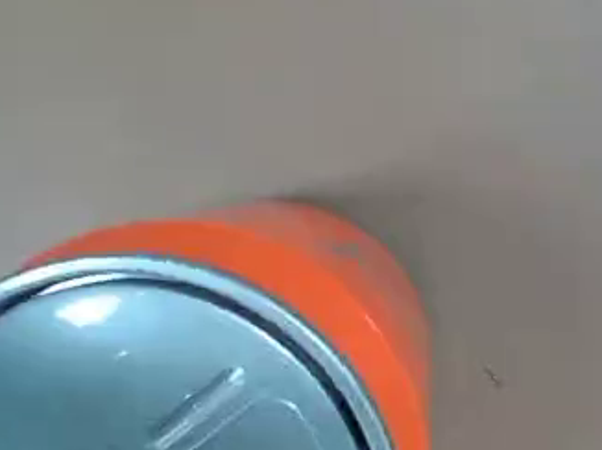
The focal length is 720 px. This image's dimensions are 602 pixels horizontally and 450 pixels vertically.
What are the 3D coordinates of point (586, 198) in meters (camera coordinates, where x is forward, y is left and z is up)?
(0.384, -0.159, 0.015)

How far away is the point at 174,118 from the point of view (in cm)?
42.5

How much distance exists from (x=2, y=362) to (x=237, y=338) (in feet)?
0.223

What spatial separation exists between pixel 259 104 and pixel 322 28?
0.055 meters

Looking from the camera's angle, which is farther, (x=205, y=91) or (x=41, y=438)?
(x=205, y=91)

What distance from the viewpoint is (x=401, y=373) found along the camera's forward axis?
0.745 ft

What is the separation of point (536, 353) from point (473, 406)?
0.048 metres

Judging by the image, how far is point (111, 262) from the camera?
207mm

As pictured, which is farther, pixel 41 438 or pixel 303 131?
pixel 303 131

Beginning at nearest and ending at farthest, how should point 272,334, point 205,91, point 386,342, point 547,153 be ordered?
point 272,334 < point 386,342 < point 547,153 < point 205,91

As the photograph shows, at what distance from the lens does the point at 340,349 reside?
197mm

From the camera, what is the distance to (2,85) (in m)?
0.442

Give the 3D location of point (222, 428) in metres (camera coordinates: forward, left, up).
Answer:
(0.202, 0.022, -0.057)

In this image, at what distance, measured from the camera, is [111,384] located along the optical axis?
207mm

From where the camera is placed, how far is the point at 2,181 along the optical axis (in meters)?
0.446

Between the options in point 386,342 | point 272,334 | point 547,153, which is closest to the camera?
point 272,334

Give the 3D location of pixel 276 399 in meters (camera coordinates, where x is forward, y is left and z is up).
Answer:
(0.199, 0.007, -0.049)

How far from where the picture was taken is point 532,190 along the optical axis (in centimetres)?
38.9

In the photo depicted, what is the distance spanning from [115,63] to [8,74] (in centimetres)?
6.3

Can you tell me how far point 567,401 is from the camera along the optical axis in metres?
0.391

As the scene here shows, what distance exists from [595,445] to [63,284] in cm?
31.7

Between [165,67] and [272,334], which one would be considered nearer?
[272,334]

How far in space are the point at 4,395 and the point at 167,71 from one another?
25.1cm
